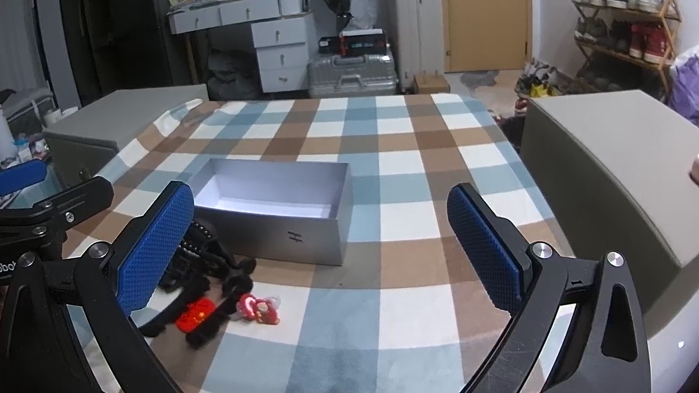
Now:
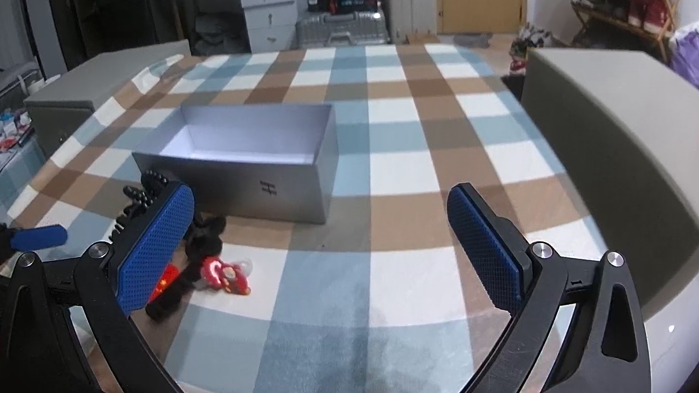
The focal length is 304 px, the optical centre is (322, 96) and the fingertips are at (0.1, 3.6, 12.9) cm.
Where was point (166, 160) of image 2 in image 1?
[199, 209]
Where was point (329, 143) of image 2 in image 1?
[346, 197]
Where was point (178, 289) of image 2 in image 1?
[216, 320]
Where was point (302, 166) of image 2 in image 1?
[324, 220]
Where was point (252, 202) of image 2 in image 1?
[278, 247]
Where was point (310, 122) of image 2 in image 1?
[328, 179]
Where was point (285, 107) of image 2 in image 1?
[304, 164]
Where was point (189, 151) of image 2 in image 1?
[217, 198]
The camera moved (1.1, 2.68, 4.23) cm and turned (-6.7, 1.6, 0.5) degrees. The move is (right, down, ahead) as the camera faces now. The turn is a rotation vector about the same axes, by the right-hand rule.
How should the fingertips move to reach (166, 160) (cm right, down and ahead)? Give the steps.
Same point in image 1: (199, 209)
Lens distortion: too large to triangulate
Depth ≈ 23.4 cm
Right of the camera ≈ -13.5 cm
Down from the camera ≈ 5.5 cm
Offset = (right, down, depth) - fingertips = (-13.5, 5.5, 23.4) - (0.1, 3.6, 12.9) = (-13.6, 1.9, 10.5) cm
Would closing now pinch that exact spot? no
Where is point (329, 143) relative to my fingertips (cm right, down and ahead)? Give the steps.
Same point in image 1: (346, 197)
Lens distortion: too large to triangulate
Depth ≈ 26.2 cm
Right of the camera = (x - centre x) × depth / focal length = (329 - 322) × 26.2 / 304 = 0.6 cm
Down from the camera = (y - centre y) × depth / focal length = (143 - 96) × 26.2 / 304 = 4.1 cm
Offset = (right, down, depth) - fingertips = (0.6, 4.1, 26.2) - (0.1, 3.6, 12.9) = (0.5, 0.5, 13.3) cm
Would closing now pinch that exact spot? no
